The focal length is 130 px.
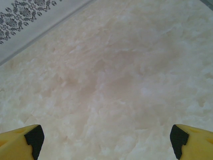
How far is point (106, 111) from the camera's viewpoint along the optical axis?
26.8 centimetres

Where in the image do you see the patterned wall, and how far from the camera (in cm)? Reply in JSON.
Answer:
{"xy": [20, 15], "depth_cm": 40.3}

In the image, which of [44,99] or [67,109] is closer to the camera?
[67,109]

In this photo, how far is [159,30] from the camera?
285 mm

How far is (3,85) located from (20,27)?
0.666 ft

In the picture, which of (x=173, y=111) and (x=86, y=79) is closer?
(x=173, y=111)

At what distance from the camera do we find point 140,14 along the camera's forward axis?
318mm

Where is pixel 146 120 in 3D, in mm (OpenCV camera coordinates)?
(71, 70, 235)

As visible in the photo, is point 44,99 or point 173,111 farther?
point 44,99

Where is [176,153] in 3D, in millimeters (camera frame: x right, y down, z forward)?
(47, 48, 87)

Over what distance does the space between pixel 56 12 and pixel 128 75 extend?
0.334m

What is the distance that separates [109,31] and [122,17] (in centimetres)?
5.0

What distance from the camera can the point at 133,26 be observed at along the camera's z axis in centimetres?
31.5

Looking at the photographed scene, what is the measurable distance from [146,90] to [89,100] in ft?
0.408

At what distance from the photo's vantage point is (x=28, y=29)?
0.446 metres

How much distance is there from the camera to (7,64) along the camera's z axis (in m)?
0.469

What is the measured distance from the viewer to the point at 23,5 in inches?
15.16

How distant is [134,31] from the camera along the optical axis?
1.014 feet
